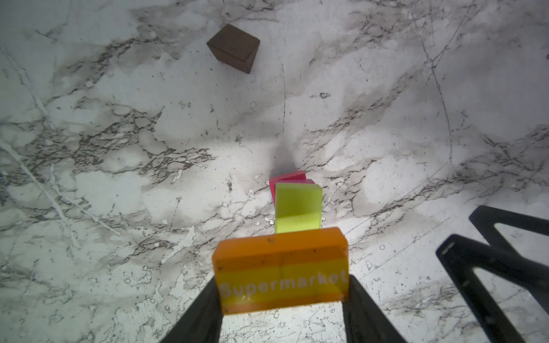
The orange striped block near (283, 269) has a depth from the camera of 8 centimetres.
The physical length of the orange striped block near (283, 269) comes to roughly 6 centimetres.
